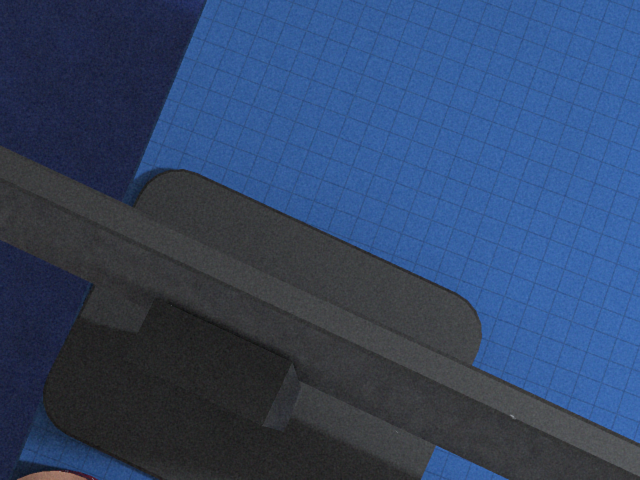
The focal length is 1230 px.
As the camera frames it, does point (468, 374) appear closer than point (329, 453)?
Yes

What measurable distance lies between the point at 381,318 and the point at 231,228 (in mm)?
103

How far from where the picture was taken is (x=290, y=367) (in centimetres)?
44.8

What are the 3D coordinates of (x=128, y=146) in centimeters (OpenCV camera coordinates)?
(-24.9, -12.2, 160.5)

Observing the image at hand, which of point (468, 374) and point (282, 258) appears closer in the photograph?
point (468, 374)

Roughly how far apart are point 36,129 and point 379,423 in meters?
1.02

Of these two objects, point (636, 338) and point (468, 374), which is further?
point (636, 338)

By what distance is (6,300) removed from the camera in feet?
5.16

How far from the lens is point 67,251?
44.8 cm

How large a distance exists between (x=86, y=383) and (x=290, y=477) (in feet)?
0.42

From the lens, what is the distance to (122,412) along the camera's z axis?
70.8 centimetres

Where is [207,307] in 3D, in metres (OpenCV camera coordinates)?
(-0.036, 0.021, 0.390)

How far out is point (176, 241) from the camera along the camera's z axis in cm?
29.0

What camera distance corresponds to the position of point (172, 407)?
70.8cm

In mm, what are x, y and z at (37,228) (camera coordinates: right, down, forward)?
(-91, -4, 398)

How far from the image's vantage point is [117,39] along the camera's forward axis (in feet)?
5.34

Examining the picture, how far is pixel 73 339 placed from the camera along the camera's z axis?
0.71m

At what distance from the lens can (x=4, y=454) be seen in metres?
1.54

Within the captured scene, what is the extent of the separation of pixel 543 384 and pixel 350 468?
0.12 metres

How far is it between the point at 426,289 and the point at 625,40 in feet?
0.65
